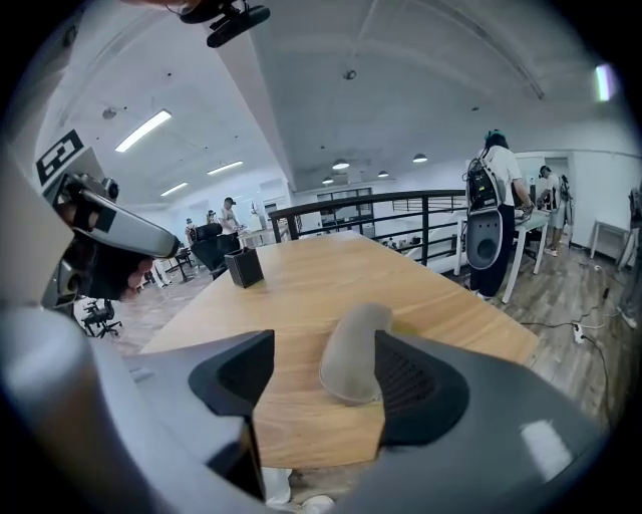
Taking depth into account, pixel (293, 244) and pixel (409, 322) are 930 mm apart.
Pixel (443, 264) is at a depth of 1616 mm.
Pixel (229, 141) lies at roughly 3455 mm from the camera.
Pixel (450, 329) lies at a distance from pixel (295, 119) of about 4583 mm.
